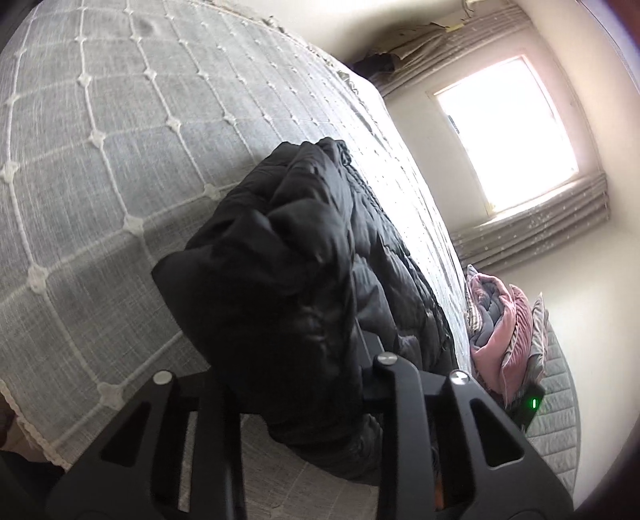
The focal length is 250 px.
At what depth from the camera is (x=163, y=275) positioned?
7.6 centimetres

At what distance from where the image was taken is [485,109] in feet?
5.366

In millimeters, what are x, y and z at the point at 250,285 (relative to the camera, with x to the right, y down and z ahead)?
(-18, 8, 71)

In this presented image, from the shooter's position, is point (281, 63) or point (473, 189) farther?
point (473, 189)

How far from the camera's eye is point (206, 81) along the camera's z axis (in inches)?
7.87

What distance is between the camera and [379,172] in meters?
0.572

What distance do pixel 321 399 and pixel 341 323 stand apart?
0.028 meters

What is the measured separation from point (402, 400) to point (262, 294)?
0.176ft

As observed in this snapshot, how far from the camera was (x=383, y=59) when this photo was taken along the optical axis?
1.520 m

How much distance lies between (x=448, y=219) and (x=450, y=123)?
3.318ft

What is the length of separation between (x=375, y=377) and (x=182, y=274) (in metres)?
0.076

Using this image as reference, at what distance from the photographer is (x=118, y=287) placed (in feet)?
0.329

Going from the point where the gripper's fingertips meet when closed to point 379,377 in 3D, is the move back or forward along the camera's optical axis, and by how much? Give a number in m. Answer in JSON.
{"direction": "back", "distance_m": 0.052}

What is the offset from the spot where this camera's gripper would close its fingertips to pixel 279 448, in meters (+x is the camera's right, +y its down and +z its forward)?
(-0.023, 0.100, 0.004)

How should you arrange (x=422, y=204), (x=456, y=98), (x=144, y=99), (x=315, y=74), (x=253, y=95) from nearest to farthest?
(x=144, y=99) → (x=253, y=95) → (x=315, y=74) → (x=422, y=204) → (x=456, y=98)

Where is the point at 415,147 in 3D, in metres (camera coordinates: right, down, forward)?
(1.035, -1.098, 2.110)

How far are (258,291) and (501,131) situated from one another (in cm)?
280.8

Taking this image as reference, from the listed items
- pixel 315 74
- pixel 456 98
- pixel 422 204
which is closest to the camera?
pixel 315 74

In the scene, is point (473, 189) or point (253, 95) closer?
point (253, 95)

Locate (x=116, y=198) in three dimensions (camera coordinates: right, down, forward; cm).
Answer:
(-11.8, -3.6, 11.1)

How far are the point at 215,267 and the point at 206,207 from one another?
0.110 meters

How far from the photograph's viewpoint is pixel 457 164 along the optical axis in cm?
200.9

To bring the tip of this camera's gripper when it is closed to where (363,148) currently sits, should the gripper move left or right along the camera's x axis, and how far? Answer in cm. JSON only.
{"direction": "right", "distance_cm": 12.8}

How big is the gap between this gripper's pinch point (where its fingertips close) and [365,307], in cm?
4.3

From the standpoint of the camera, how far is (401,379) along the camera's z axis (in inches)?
2.78

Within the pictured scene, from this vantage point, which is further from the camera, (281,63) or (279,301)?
(281,63)

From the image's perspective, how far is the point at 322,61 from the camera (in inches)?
24.94
